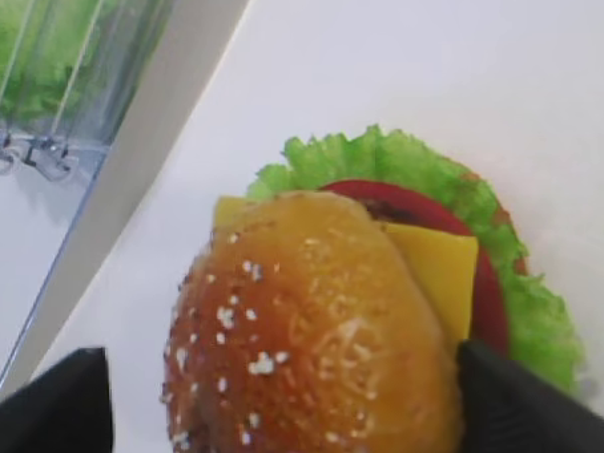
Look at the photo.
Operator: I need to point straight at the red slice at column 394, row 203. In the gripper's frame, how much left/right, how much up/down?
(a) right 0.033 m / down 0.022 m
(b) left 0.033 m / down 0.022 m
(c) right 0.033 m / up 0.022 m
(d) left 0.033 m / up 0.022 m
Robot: (c) right 0.033 m / up 0.022 m
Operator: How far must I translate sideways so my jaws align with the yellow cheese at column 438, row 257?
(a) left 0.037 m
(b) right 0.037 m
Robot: (b) right 0.037 m
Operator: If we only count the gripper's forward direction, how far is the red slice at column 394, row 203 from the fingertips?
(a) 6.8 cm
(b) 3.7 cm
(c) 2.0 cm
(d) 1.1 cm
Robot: (a) 6.8 cm
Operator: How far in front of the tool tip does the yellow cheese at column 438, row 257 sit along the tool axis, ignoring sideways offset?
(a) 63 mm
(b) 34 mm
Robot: (b) 34 mm
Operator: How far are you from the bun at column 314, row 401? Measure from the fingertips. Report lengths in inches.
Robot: 0.8 in.
